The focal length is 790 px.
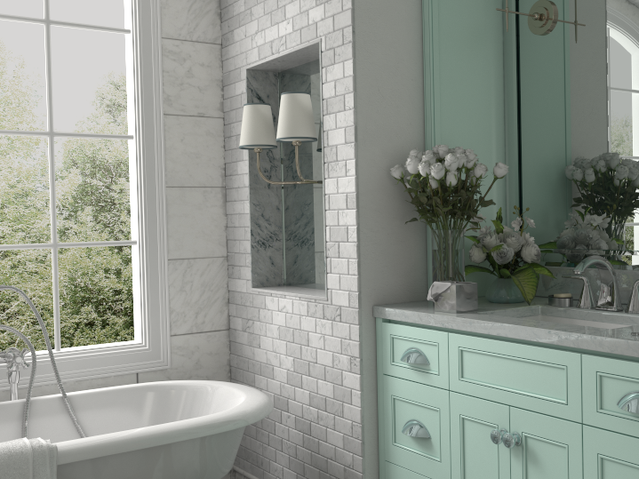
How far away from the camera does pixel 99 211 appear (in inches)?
353

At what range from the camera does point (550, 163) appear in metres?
3.31

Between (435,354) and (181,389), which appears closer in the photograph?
(435,354)

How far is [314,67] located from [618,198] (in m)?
1.54

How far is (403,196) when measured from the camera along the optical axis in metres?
3.28

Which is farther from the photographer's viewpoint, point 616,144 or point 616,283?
point 616,144

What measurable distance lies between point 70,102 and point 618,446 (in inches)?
306

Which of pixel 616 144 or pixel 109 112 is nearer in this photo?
pixel 616 144

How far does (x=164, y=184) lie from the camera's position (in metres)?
4.00

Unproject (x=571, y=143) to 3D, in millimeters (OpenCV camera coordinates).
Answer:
(1040, -397, 3208)

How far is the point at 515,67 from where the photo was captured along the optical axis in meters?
3.44

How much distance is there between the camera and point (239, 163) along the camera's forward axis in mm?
4031

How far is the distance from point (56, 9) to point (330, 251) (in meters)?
6.60

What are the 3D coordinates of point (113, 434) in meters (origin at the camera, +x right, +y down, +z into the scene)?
(-0.72, 0.69, 2.81)

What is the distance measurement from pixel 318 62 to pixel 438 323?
1483 mm

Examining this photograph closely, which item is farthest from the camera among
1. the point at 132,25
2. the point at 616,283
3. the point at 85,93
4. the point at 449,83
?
the point at 85,93

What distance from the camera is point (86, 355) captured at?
380 centimetres

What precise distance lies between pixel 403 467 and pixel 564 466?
828mm

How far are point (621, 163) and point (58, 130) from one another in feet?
23.1

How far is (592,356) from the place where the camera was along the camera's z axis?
2.28 m

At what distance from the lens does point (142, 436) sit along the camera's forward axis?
2.82 metres

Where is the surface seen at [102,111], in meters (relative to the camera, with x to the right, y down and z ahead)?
(-2.42, -1.43, 8.97)

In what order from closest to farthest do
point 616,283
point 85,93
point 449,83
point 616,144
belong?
point 616,283
point 616,144
point 449,83
point 85,93
